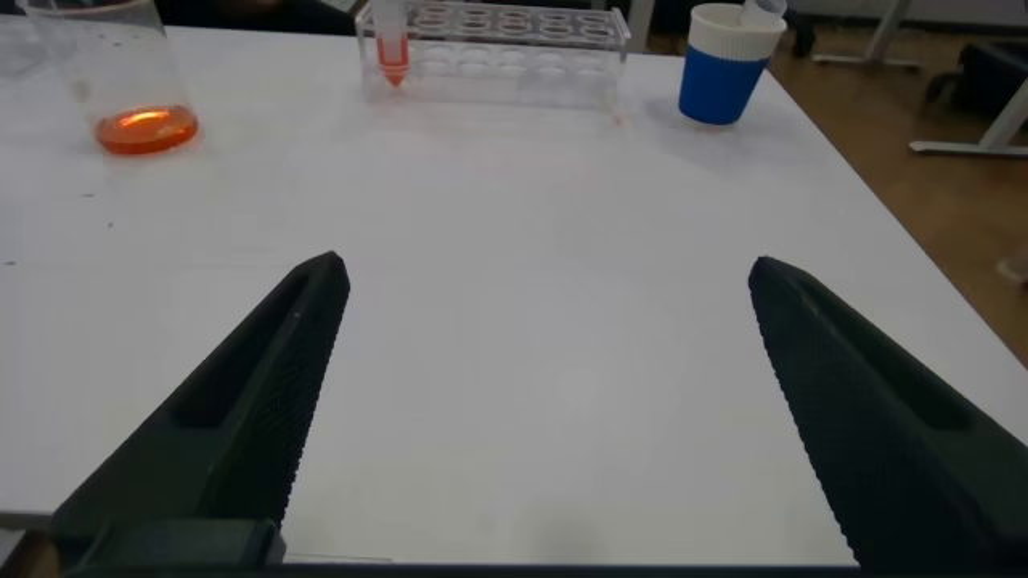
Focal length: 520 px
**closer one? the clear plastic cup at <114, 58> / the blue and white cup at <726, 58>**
The clear plastic cup.

